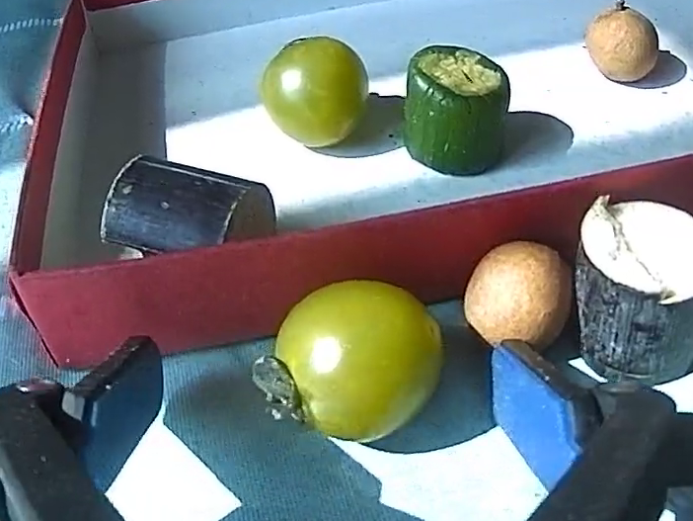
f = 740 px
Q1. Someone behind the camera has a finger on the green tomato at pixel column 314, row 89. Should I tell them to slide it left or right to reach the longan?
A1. right

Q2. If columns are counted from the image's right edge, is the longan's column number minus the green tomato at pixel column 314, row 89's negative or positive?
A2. negative

